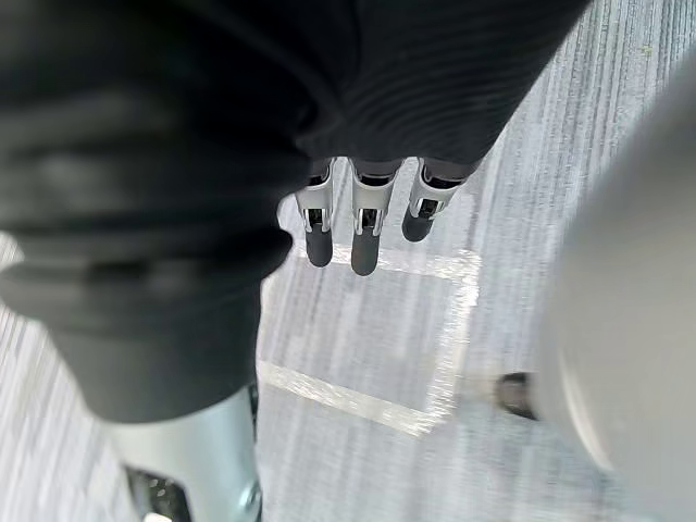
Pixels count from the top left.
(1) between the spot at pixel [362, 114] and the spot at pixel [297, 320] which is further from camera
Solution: The farther one is the spot at pixel [297, 320].
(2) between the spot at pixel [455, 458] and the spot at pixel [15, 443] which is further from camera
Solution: The farther one is the spot at pixel [15, 443].
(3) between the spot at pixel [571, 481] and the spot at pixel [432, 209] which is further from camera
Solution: The farther one is the spot at pixel [571, 481].
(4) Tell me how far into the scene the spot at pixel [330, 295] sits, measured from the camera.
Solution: That's 26.0in.
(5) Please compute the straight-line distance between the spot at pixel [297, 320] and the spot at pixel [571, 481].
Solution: Roughly 20.1in.
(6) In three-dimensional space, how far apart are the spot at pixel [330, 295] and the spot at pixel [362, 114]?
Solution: ~23.5in
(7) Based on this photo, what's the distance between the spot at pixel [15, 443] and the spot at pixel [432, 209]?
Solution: Close to 62.2in.
